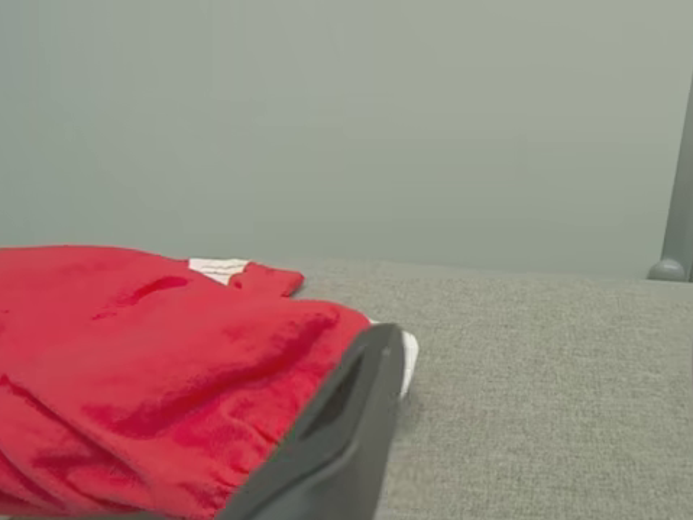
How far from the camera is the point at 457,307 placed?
0.38 metres

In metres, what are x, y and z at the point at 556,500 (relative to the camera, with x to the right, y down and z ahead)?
(0.075, 0.088, 0.242)

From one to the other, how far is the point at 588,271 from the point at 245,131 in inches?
14.84

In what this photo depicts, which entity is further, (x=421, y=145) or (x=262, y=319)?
(x=421, y=145)

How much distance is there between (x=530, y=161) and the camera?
69.2cm

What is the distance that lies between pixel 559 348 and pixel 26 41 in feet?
2.07

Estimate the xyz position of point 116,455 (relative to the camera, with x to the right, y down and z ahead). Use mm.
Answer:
(-69, 61, 237)

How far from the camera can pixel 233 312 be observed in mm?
290

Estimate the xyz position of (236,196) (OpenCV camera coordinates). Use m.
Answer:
(-0.107, -0.064, 0.782)

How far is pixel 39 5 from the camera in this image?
0.74 metres

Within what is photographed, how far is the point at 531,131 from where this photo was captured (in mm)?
679

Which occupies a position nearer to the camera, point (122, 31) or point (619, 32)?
point (619, 32)

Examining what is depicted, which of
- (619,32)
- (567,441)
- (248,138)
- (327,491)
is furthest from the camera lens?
(248,138)

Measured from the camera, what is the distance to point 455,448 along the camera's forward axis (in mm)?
274

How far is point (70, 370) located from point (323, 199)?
1.667 ft

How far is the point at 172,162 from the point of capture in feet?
2.57

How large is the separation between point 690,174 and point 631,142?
0.233ft

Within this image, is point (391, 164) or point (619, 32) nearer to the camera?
point (619, 32)

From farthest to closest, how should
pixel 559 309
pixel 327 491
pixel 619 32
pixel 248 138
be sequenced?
pixel 248 138 > pixel 619 32 > pixel 559 309 > pixel 327 491

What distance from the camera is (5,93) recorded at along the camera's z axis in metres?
0.79

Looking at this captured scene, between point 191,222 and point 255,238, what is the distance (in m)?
0.07

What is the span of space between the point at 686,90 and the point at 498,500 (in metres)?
0.53

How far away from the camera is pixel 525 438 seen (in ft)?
0.90
